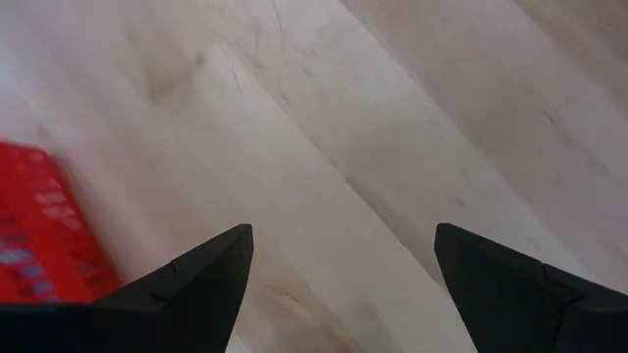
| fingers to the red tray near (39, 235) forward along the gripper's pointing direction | 1.0 centimetres |
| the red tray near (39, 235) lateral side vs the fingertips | left |
